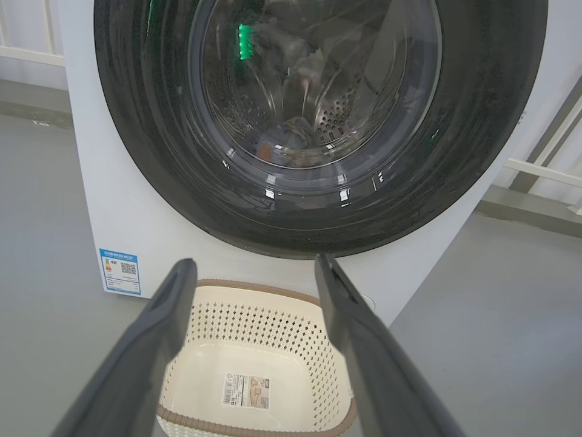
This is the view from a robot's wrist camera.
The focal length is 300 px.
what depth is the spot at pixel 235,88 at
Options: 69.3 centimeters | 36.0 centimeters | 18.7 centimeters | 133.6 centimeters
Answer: 36.0 centimeters
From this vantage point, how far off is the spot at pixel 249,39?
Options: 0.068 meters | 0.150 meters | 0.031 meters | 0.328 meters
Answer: 0.328 meters
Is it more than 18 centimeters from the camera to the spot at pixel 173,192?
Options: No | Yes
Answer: Yes
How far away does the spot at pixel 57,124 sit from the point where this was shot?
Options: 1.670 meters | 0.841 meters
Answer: 0.841 meters
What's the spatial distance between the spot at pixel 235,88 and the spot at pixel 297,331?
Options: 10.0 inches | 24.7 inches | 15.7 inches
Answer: 15.7 inches
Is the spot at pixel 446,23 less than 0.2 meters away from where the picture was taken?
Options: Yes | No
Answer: No
